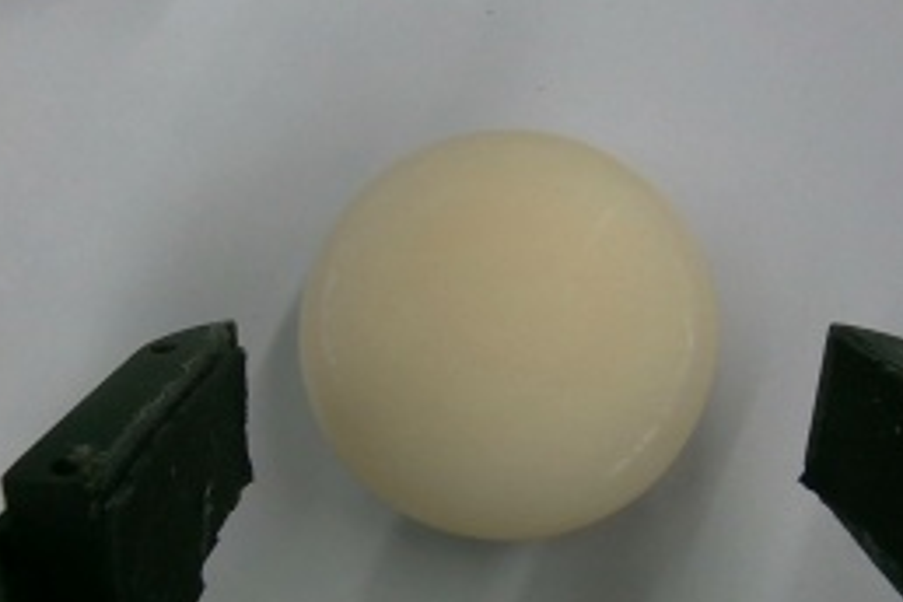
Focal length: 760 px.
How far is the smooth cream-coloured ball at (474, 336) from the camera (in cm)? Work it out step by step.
Physical size ≈ 6.3 cm
Opposite edges: (302, 336), (715, 336)
Apparent size = 715 - 302 = 413 px
Depth = focal length · physical size / apparent size = 760 · 6.3 / 413 = 11.6 cm
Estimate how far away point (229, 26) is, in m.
0.17
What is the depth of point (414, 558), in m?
0.14
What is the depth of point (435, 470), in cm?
11.2
